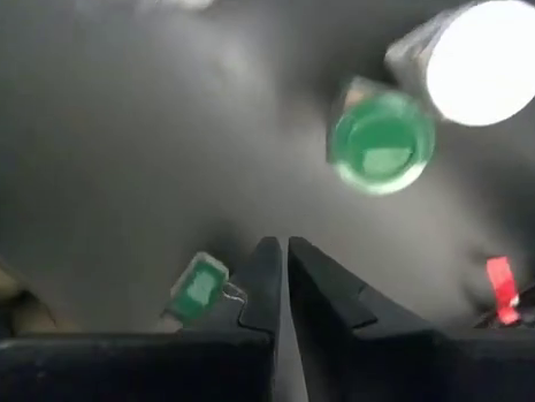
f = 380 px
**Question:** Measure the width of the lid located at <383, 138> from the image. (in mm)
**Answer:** Approximately 44 millimetres.

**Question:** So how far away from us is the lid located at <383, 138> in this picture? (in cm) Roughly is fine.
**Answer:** Approximately 16 centimetres.

